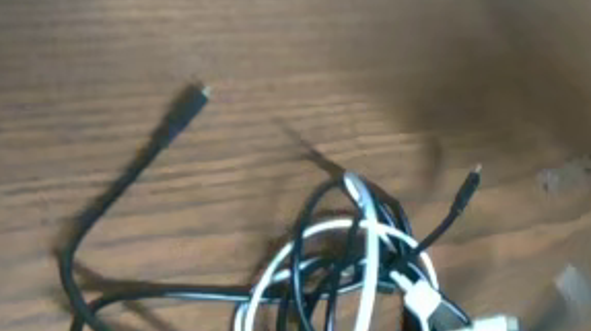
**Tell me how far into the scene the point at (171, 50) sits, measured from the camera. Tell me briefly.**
Roughly 326 mm.

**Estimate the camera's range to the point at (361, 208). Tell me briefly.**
I'd estimate 337 mm.

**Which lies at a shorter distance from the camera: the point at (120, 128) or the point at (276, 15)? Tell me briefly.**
Closer: the point at (120, 128)

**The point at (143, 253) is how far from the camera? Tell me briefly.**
I'd say 293 mm.

